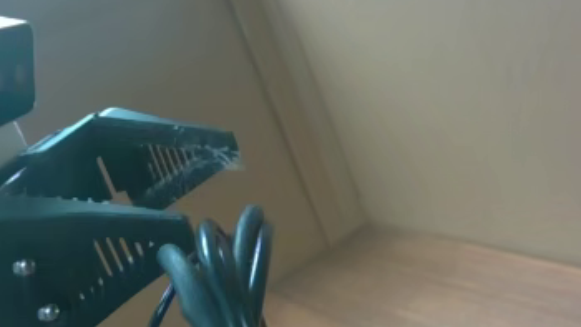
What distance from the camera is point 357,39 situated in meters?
0.92

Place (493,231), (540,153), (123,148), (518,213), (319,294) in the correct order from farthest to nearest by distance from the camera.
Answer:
(319,294), (493,231), (518,213), (540,153), (123,148)

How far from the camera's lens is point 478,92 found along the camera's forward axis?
0.77 m

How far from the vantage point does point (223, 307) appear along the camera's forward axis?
0.283 feet

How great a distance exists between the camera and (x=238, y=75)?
3.393 feet

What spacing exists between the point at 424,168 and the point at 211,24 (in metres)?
0.47

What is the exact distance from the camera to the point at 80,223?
18.4cm

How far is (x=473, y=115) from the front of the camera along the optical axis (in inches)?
31.42

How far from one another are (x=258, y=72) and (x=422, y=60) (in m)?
0.34

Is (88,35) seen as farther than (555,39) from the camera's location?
Yes

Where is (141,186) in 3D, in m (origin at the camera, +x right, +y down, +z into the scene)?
(-0.083, 0.013, 0.293)

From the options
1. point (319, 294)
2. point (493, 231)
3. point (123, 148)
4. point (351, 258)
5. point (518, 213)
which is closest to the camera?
point (123, 148)

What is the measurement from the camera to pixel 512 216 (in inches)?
32.75

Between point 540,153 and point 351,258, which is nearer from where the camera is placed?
point 540,153

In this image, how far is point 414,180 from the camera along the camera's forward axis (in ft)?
3.22

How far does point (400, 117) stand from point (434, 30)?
18.1 centimetres

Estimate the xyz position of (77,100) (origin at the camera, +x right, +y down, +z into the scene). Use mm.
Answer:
(-371, -110, 910)

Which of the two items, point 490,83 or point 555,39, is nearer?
point 555,39

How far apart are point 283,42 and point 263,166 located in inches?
9.74

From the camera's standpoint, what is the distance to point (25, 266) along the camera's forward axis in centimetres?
18.4

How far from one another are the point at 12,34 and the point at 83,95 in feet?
2.42

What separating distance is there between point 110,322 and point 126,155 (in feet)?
2.43

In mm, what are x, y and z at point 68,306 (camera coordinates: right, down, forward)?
(-82, 53, 191)
